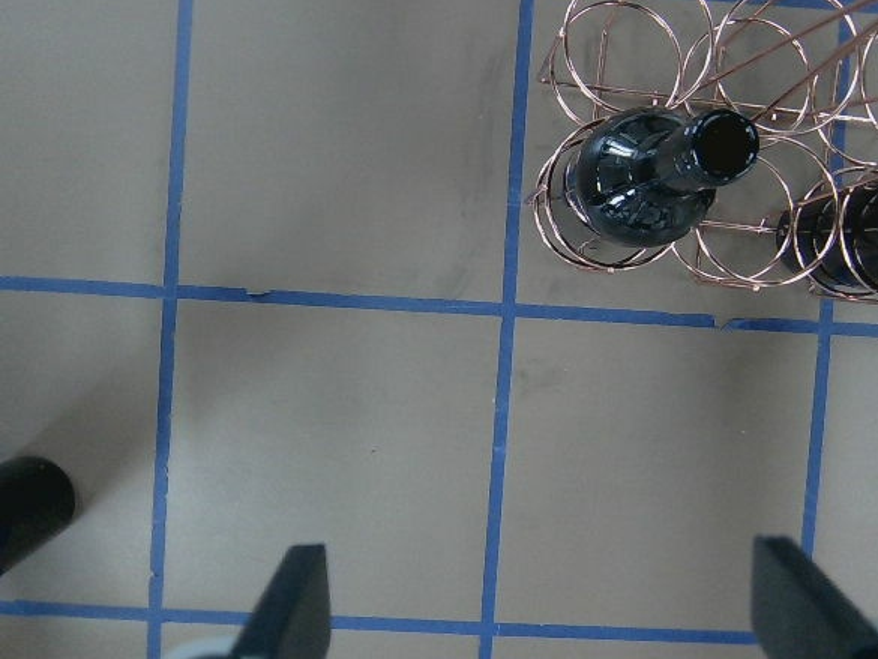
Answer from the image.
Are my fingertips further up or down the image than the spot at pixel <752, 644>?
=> up
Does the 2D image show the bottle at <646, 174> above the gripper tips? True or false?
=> true
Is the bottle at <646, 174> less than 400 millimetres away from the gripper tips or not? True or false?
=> true
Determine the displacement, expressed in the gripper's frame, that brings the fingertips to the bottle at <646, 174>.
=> right by 61 millimetres, then up by 96 millimetres, then forward by 169 millimetres
